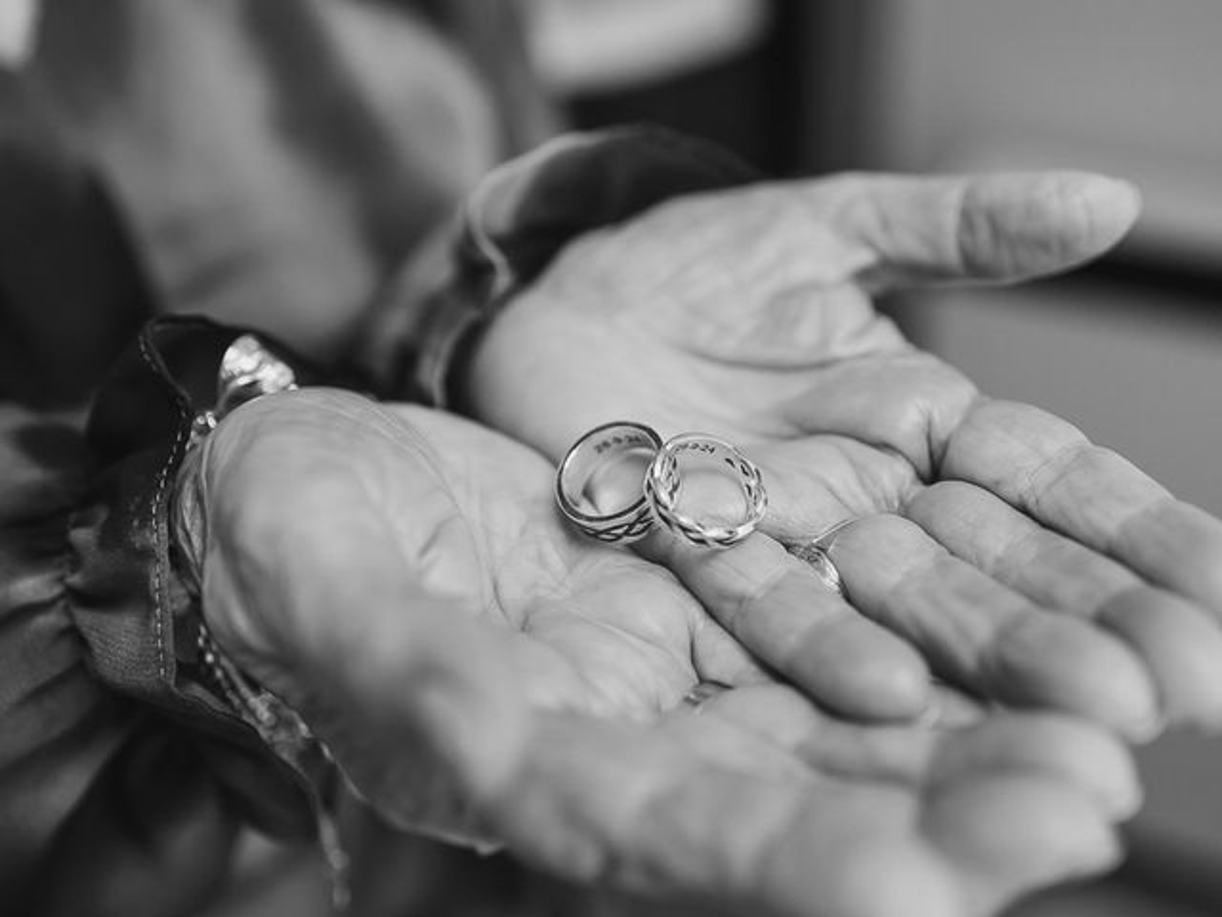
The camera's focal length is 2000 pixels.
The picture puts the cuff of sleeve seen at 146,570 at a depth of 318 millimetres.
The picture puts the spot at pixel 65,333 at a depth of 378 millimetres.
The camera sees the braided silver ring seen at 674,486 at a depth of 345 millimetres.
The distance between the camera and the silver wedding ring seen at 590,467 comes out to 359 millimetres.
